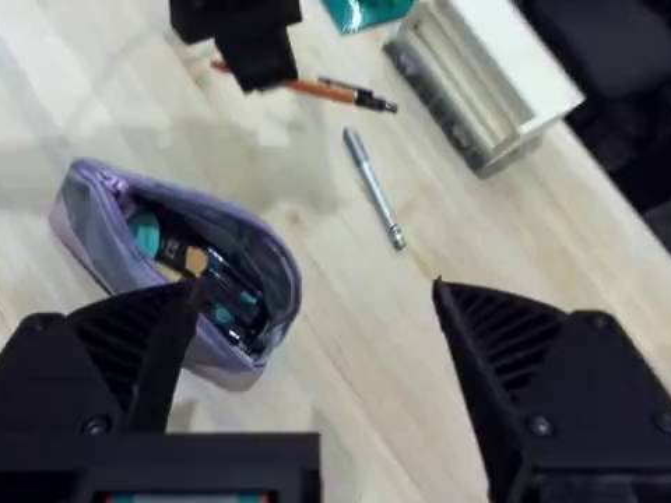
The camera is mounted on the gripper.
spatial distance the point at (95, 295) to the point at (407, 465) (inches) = 12.0
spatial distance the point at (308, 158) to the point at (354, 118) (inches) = 3.2
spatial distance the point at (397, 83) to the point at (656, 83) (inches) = 55.4
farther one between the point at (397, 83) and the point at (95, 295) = point at (397, 83)
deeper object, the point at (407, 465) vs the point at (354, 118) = point at (354, 118)
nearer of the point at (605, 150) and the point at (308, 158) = point at (308, 158)
